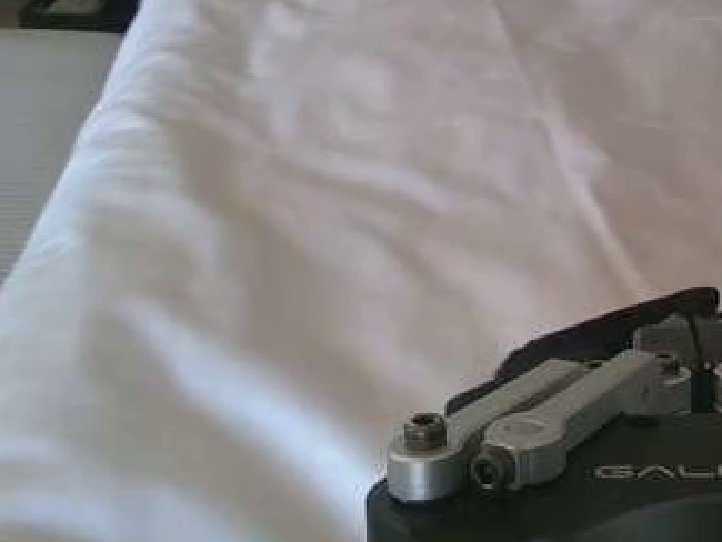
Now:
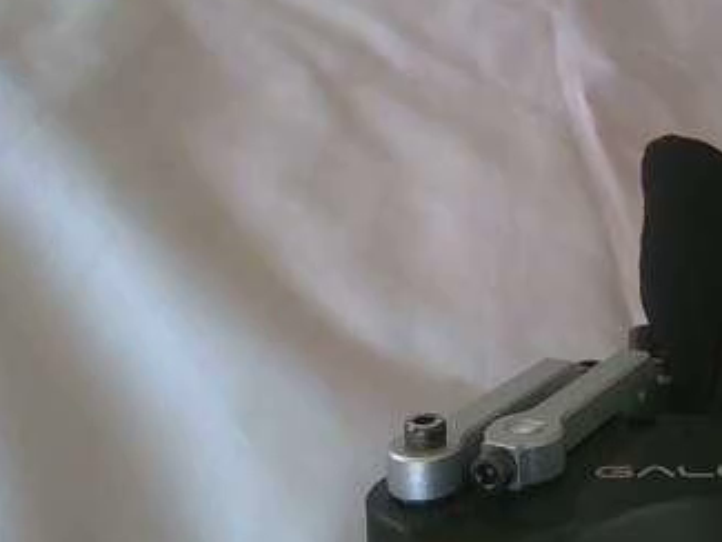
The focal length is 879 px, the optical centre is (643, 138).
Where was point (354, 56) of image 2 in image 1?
[407, 214]
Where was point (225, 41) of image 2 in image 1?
[312, 235]
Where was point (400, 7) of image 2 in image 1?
[426, 154]
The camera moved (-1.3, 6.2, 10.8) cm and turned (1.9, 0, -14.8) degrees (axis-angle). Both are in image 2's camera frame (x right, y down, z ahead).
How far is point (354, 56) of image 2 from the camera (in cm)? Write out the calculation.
In image 1: (407, 214)
Lens distortion: small
Corrected for the turn = (407, 214) rotated by (-1.9, 0, 14.8) degrees = (391, 180)
Parallax in y = 180 − 56 = 124 px
Pixels from centre = 180 − 138 = 42 px
Depth = (focal length × move down − pixels from centre × move ahead) ÷ parallax = (879 × 6.2 − 42 × 10.8) ÷ 124 = (5449.8 − 453.6) ÷ 124 = 4996.2 ÷ 124 = 40.3 cm
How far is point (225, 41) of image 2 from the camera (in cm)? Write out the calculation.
In image 1: (312, 235)
Lens distortion: small
Corrected for the turn = (312, 235) rotated by (-1.9, 0, 14.8) degrees = (294, 176)
Parallax in y = 176 − 41 = 135 px
Pixels from centre = 176 − 138 = 38 px
Depth = (focal length × move down − pixels from centre × move ahead) ÷ parallax = (879 × 6.2 − 38 × 10.8) ÷ 135 = (5449.8 − 410.4) ÷ 135 = 5039.4 ÷ 135 = 37.3 cm
